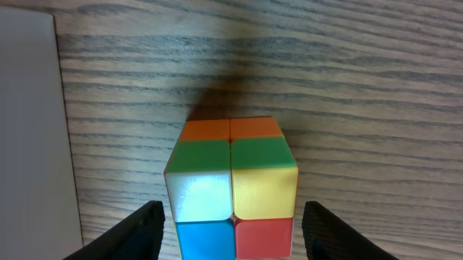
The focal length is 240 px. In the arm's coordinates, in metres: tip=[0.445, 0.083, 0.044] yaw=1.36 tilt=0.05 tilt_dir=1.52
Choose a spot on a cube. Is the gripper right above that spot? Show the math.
Cube: pixel (231, 188)
Spot straight below the gripper: (228, 215)
Error right in the image: about 0.001 m
Error up in the image: about 0.016 m
Image right, in the arm's axes = (cos(yaw), sin(yaw)) = (cos(1.36), sin(1.36)) = (0.209, 0.978)
Image up, in the arm's axes = (-sin(yaw), cos(yaw)) = (-0.978, 0.209)
Move = error right * image right + error up * image up = 0.001 * (0.209, 0.978) + 0.016 * (-0.978, 0.209) = (-0.015, 0.004) m
Target = tip + move = (0.445, 0.083) + (-0.015, 0.004) = (0.430, 0.087) m
Distance to move = sqrt((-0.015)^2 + 0.004^2) = 0.016 m
Lined up (within 0.02 m)? 0.016 < 0.02, so yes
